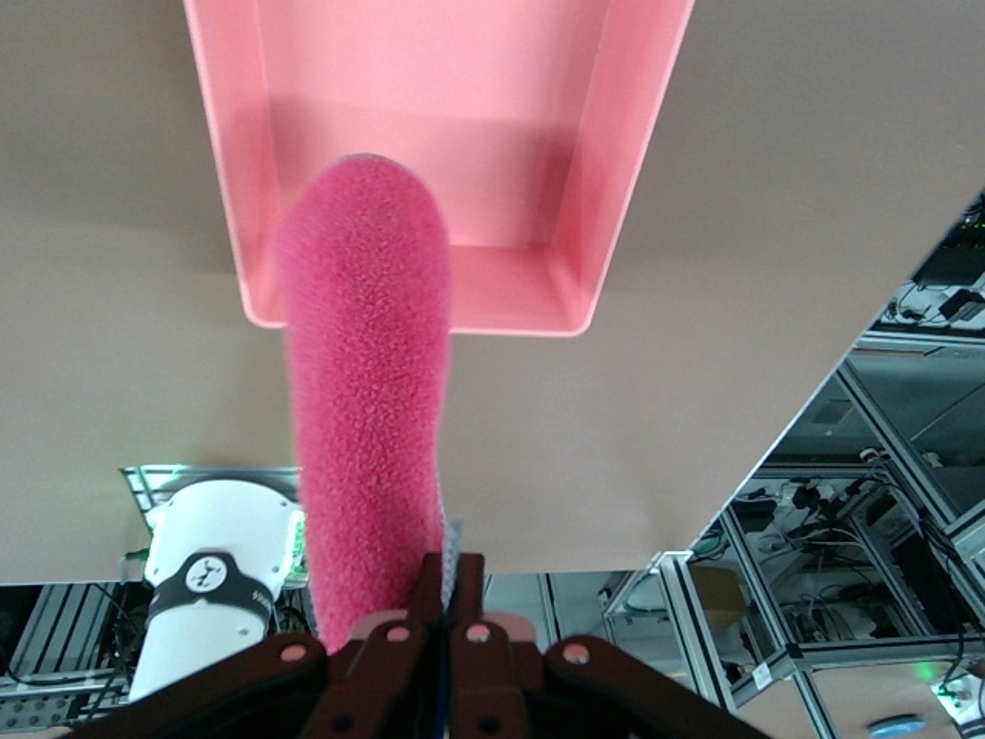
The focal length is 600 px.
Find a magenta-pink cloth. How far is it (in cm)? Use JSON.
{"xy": [363, 257], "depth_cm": 17.7}
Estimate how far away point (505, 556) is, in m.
0.894
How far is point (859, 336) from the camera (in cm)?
63.0
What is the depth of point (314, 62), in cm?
38.3
